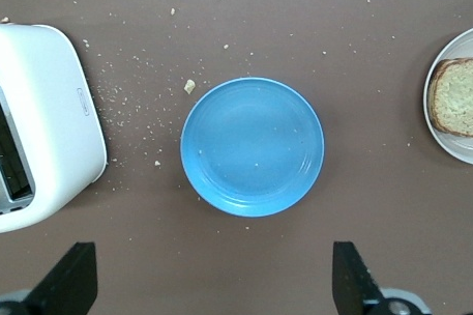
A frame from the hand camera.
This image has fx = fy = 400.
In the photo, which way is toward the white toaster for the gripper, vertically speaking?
Up.
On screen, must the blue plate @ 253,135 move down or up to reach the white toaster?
Up.
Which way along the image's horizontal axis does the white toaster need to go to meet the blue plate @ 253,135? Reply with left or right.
Right.
